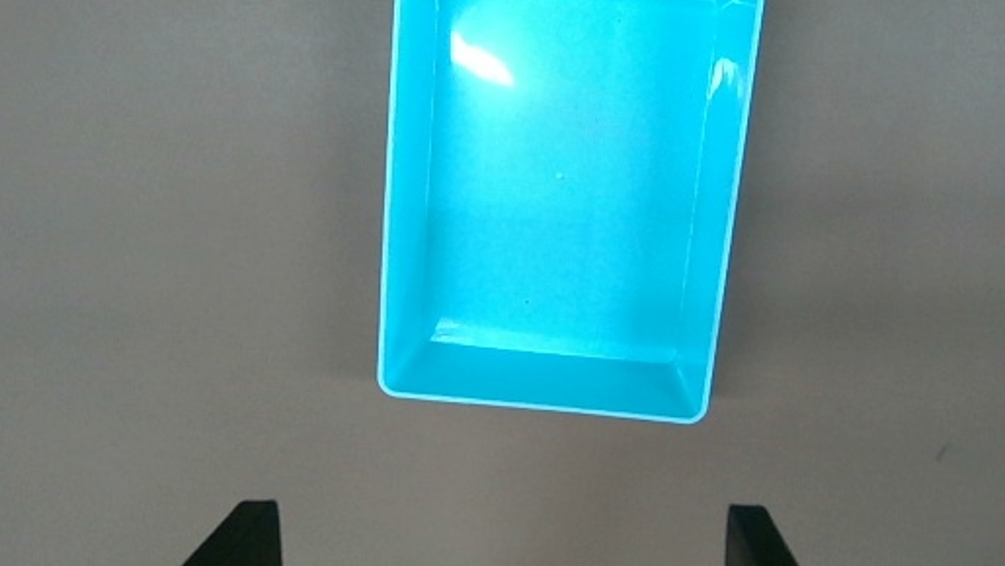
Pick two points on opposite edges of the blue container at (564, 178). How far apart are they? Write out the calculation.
Physical size: about 24.5 cm
Opposite edges: (387, 164), (737, 194)
Size in pixels = sqrt((737 - 387)^2 + (194 - 164)^2) = 351 px
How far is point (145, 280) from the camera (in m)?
0.65
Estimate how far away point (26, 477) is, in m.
0.69
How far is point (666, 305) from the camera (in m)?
0.64
